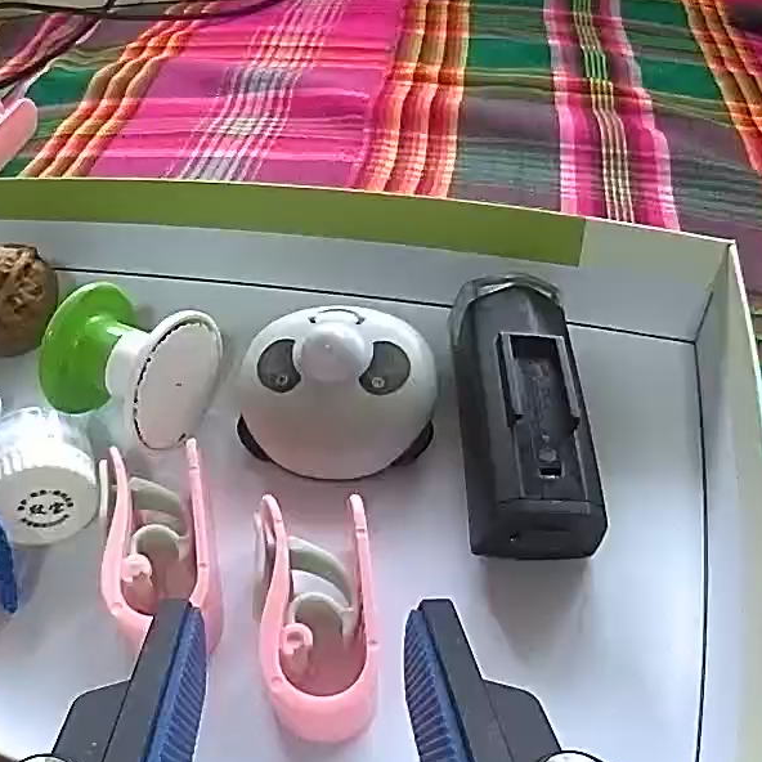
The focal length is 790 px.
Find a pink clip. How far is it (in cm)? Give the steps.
Position in the image: (319, 645)
Opposite edges: (259, 620), (373, 615)
Size in the image = sqrt((373 - 259)**2 + (620 - 615)**2) = 114 px
True size ~ 2.1 cm
Depth = focal length * true size / size in the image = 790 * 2.1 / 114 = 14.6 cm
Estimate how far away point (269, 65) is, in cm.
31.3
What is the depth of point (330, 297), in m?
0.210
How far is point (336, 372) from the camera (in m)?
0.169
